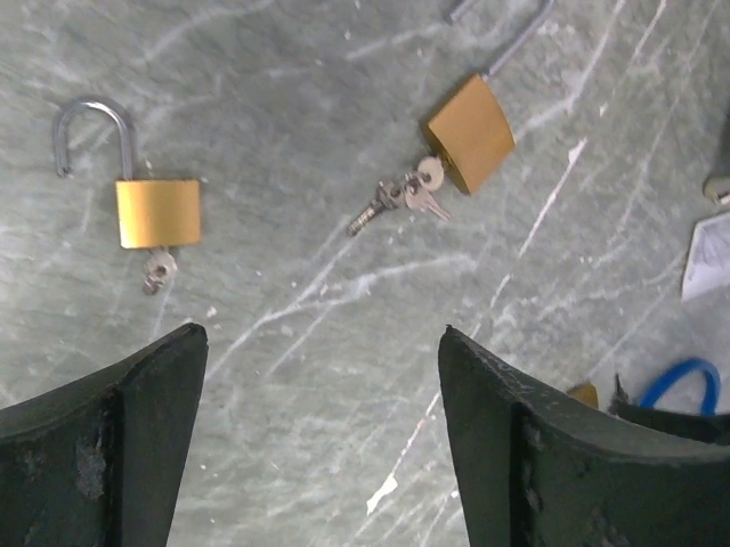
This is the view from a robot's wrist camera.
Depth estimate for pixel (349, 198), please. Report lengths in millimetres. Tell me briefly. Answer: From the viewpoint of this photo, pixel (349, 198) is 286 mm away.
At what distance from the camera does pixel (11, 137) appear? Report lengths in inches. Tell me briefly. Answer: Relative to the camera, pixel (11, 137) sits at a depth of 7.8 in.
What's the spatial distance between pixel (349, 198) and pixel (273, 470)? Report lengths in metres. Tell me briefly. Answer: A straight line from pixel (349, 198) to pixel (273, 470) would be 0.185 m long.
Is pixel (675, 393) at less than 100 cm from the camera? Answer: Yep
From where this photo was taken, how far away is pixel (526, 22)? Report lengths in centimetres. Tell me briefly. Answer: From the viewpoint of this photo, pixel (526, 22) is 30.8 cm away.
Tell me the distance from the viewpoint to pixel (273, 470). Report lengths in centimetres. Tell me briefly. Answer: In this image, the depth of pixel (273, 470) is roughly 32.2 cm.
